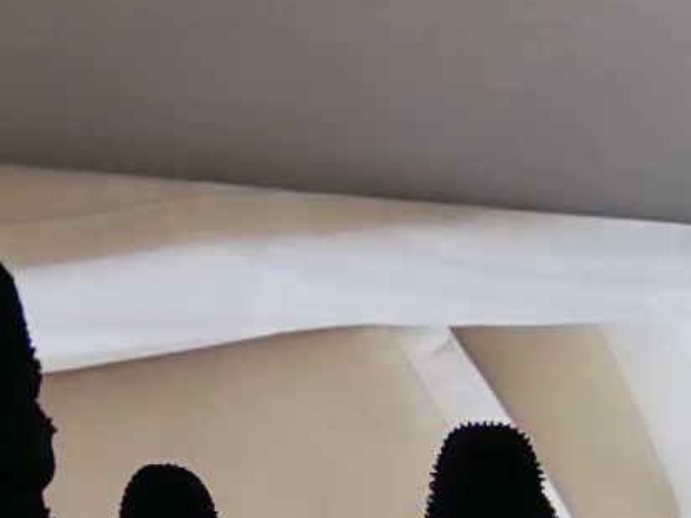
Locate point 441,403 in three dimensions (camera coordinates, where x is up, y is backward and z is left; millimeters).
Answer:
(-68, -440, -43)

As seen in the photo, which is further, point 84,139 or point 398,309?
point 398,309

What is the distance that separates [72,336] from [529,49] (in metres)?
0.215

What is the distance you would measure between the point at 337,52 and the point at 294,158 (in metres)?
0.077

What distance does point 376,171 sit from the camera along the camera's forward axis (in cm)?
45.7

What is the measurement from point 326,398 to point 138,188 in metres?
0.131

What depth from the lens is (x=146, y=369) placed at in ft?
1.272

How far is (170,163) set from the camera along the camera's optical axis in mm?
423

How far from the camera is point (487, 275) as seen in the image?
483mm

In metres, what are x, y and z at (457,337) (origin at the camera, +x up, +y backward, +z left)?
(-0.040, -0.469, -0.052)

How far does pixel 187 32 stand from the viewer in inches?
13.35

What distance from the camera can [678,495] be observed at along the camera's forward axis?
485mm

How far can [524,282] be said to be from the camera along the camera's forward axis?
19.43 inches

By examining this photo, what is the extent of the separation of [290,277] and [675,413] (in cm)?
21.8

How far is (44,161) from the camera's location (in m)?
0.403

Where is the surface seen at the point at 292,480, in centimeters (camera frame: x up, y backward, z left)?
(-9.5, -38.9, 2.3)

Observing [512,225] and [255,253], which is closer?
[255,253]

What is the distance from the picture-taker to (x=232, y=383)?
1.310 feet

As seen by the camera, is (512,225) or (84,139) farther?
(512,225)

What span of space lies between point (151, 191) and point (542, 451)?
22.5 centimetres

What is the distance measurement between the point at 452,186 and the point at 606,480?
0.531 ft
